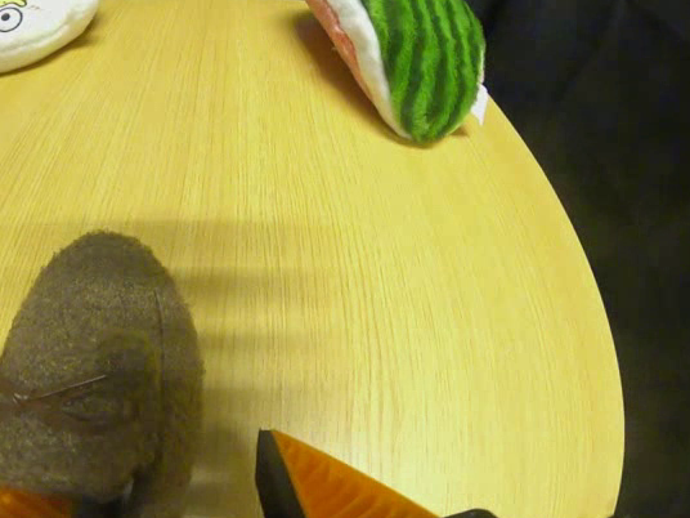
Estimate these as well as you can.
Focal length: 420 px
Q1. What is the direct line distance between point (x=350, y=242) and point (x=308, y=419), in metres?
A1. 0.12 metres

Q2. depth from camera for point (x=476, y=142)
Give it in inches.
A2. 14 inches

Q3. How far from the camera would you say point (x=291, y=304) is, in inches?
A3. 9 inches

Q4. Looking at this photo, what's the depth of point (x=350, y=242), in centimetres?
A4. 26 centimetres

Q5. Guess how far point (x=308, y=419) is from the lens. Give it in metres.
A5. 0.19 metres

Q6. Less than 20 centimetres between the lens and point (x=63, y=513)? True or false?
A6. True

